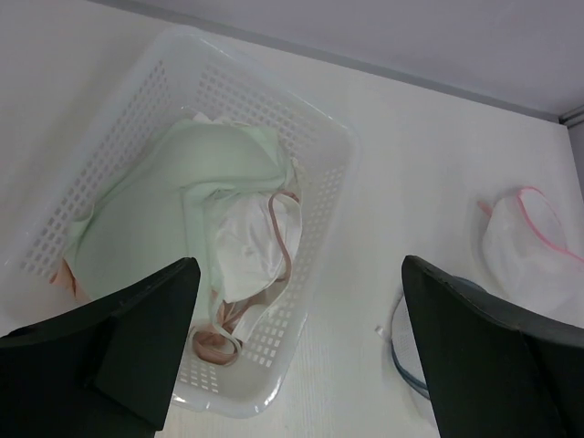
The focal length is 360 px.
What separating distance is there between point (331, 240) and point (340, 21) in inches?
14.04

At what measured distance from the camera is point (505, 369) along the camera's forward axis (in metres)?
0.07

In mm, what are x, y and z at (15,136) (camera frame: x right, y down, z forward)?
(-315, -93, 395)

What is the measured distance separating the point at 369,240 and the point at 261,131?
0.739 feet

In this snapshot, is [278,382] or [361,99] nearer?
[278,382]

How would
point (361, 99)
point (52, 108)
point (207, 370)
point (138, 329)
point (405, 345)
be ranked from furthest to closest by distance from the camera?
point (361, 99)
point (405, 345)
point (52, 108)
point (207, 370)
point (138, 329)

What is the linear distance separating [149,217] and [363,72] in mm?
452

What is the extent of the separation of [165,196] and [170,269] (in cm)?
24.6

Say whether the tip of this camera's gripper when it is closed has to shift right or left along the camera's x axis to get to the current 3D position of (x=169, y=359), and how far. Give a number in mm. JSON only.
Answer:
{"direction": "left", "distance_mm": 43}

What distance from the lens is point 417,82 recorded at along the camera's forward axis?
2.184 feet

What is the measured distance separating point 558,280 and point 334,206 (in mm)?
462

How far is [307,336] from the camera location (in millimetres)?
469

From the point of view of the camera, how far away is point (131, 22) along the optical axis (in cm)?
47.8

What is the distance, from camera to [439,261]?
58.0 cm

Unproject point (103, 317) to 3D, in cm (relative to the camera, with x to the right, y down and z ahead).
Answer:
(-4.6, 2.3, 8.4)

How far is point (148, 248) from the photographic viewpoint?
33.7cm

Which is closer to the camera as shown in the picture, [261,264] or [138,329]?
[138,329]

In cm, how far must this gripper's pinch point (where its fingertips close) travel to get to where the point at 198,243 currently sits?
21.8

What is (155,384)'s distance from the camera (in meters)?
0.11

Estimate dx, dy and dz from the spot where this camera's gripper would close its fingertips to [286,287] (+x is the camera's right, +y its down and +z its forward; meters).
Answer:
(-0.012, 0.053, 0.229)

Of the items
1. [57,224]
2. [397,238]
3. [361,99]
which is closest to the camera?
[57,224]

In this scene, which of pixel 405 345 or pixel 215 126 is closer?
pixel 215 126

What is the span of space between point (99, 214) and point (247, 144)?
0.585 feet

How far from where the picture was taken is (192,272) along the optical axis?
14.1cm

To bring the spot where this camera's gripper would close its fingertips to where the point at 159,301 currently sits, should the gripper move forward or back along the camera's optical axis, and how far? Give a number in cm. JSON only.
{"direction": "back", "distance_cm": 4.0}

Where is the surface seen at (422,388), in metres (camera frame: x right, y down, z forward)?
(0.178, 0.238, 0.500)

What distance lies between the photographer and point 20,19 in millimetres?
426
